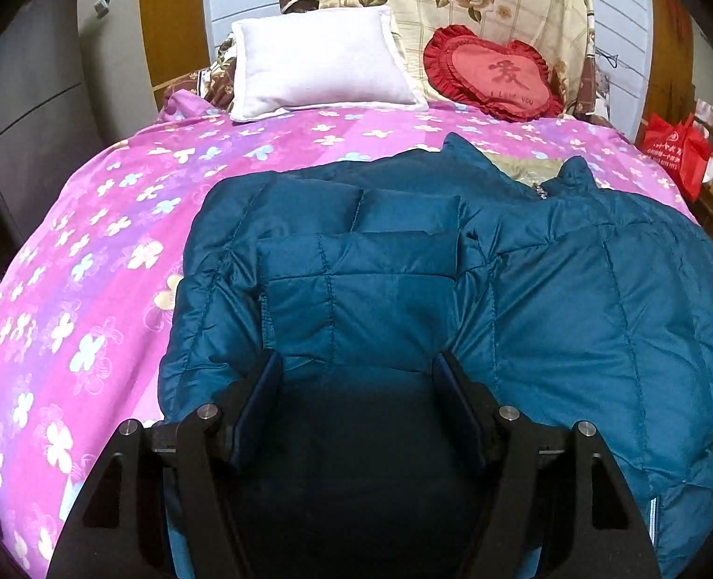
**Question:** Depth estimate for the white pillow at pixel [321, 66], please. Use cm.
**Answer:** 47

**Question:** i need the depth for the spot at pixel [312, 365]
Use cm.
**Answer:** 12

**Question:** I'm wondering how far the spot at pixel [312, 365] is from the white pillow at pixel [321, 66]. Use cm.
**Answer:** 61

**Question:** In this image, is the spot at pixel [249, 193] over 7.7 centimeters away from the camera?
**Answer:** yes

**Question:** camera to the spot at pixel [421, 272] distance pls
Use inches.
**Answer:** 5

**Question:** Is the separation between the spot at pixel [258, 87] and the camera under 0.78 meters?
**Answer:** yes

